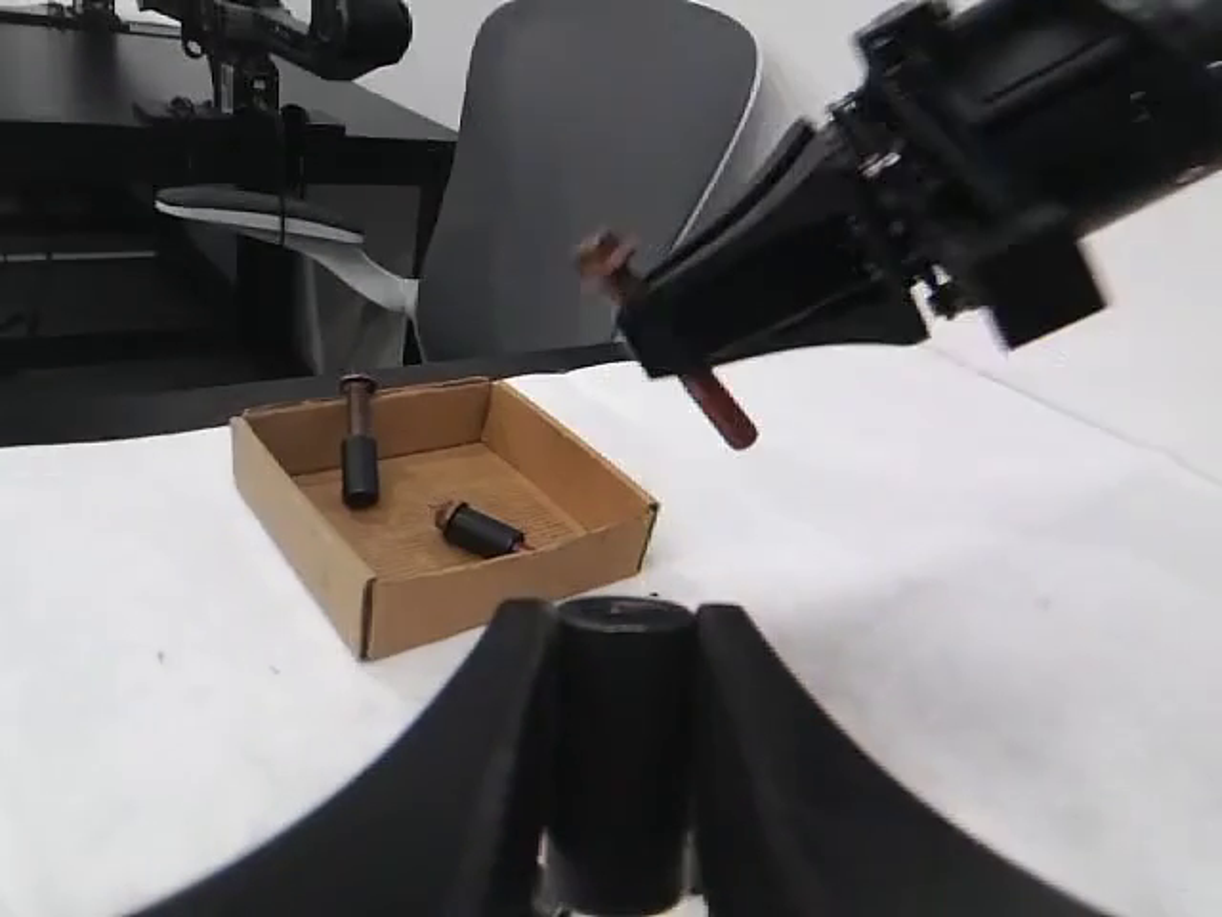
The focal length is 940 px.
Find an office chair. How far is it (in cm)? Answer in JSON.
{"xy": [573, 172], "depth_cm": 106.6}
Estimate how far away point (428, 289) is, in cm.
127.2
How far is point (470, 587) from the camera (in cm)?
39.8
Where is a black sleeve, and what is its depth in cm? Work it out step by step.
Location: (617, 747)
Opposite edges: (552, 753), (691, 760)
Apparent size = √((691 - 552)² + (760 - 753)²) = 139 px
Actual size ≈ 1.5 cm
Distance from the camera = focal length × actual size / apparent size = 940 × 1.5 / 139 = 10.1 cm
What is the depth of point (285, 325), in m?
2.110
